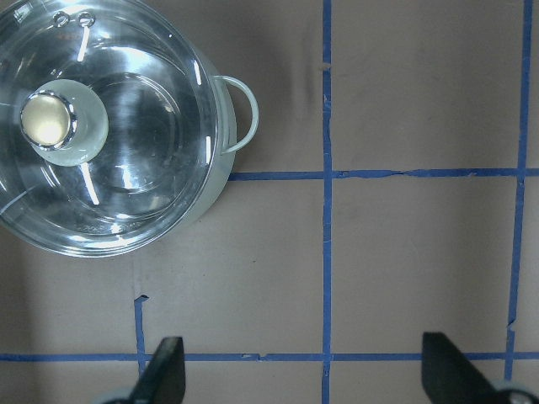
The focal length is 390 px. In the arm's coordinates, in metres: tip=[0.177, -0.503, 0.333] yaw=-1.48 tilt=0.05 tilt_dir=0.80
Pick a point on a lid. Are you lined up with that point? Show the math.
Lid: at (114, 55)
Where the gripper would land: (291, 234)
Gap right in the picture ≈ -0.165 m
Gap up in the picture ≈ 0.190 m
Picture right, in the arm's axes = (cos(yaw), sin(yaw)) = (cos(-1.48), sin(-1.48)) = (0.091, -0.996)
Picture up, in the arm's axes = (-sin(yaw), cos(yaw)) = (0.996, 0.091)
Move = gap right × picture right + gap up × picture up = -0.165 × (0.091, -0.996) + 0.190 × (0.996, 0.091) = (0.174, 0.182) m
Goal = tip + move = (0.177, -0.503) + (0.174, 0.182) = (0.351, -0.321) m
Length of the move = √(0.174² + 0.182²) = 0.252 m
Lined up (within 0.02 m)? 0.252 ≥ 0.02, so no
